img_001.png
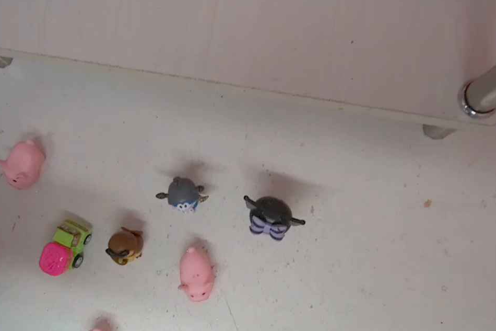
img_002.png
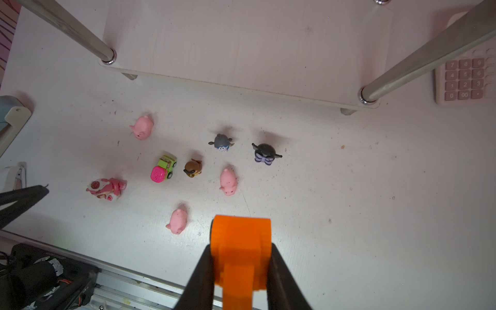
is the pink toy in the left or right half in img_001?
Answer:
left
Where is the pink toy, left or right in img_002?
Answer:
left
